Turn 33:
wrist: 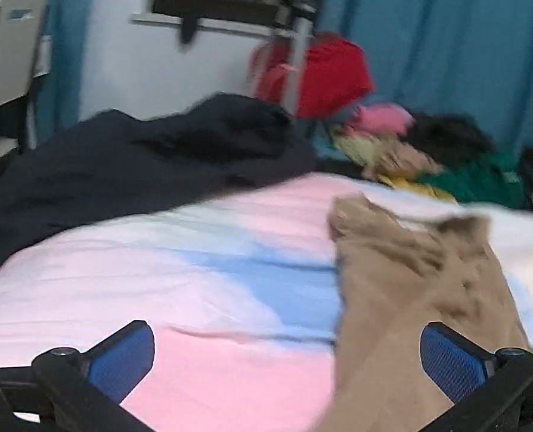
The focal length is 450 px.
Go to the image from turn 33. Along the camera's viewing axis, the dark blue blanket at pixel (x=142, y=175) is 22.7 inches out.
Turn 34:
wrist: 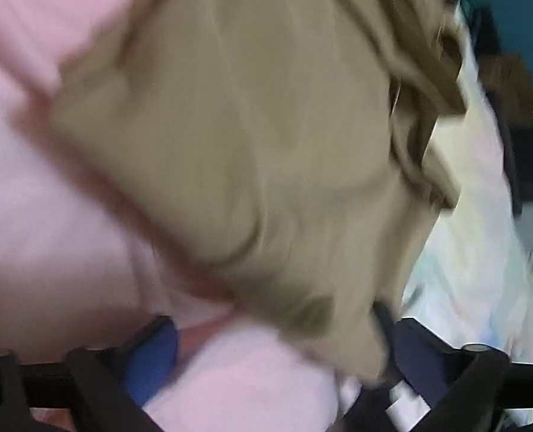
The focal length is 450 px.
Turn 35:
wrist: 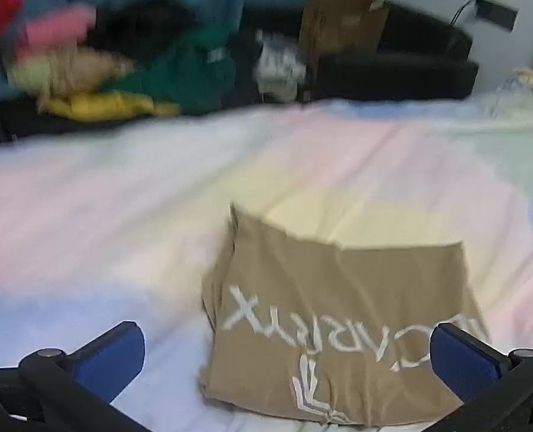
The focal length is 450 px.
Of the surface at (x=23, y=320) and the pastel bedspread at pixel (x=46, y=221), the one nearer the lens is the surface at (x=23, y=320).
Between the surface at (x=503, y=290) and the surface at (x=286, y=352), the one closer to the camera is the surface at (x=286, y=352).
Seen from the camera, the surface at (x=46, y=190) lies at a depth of 20.2 inches.
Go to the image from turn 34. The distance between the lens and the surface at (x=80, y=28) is 5.2 inches.
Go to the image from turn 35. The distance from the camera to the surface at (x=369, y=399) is 13.7 inches.
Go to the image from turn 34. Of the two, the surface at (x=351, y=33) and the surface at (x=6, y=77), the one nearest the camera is the surface at (x=6, y=77).
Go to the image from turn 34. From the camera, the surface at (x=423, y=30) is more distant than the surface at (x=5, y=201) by 5.1 inches.
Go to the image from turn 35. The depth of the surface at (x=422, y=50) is 60.6 inches.
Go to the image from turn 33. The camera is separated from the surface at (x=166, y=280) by 17.9 inches.
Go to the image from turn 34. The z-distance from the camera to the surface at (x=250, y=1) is 6.3 inches.
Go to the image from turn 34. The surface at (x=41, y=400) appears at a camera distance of 3.2 inches.
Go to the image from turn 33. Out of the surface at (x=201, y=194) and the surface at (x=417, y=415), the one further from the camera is the surface at (x=201, y=194).
